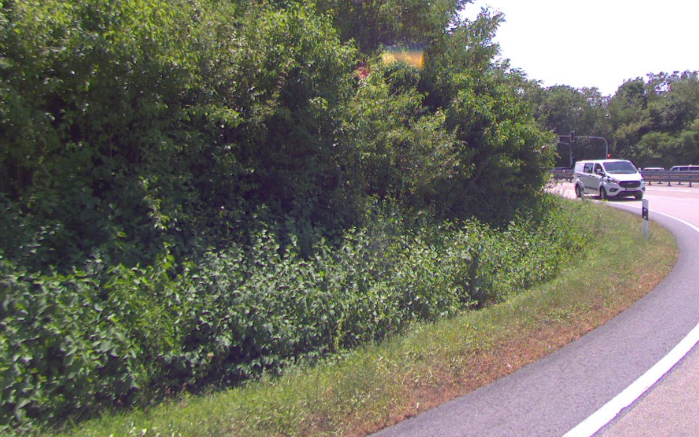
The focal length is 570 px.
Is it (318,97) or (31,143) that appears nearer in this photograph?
(31,143)

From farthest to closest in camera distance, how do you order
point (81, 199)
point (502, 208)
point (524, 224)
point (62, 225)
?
point (502, 208)
point (524, 224)
point (81, 199)
point (62, 225)

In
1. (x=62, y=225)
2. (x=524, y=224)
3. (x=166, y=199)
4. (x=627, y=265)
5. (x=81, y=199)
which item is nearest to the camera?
(x=62, y=225)

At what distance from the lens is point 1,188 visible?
20.3 ft

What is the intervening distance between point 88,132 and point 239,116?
1821 mm

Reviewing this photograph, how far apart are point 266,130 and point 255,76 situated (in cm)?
110

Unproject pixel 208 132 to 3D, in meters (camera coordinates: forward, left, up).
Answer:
(7.72, 1.91, 1.13)

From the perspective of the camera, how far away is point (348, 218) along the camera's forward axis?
328 inches

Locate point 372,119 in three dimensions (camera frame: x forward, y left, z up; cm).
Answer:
(906, -38, 152)

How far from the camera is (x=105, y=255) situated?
17.3 ft

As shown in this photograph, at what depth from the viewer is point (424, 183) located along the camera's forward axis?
983 centimetres

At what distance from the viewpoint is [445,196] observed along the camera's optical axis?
12.0 m

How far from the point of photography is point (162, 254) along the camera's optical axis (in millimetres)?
6317

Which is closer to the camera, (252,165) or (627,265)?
(252,165)

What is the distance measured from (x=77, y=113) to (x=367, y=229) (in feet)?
12.8

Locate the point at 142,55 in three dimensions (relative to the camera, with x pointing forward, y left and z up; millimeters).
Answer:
(6439, 2347, 1777)

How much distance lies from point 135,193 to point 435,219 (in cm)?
575

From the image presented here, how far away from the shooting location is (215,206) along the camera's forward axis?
7727mm

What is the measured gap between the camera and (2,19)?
229 inches

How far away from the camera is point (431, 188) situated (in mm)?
9782

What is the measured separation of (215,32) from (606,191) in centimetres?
2587

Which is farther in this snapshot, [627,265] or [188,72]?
[627,265]

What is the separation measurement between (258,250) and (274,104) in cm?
190
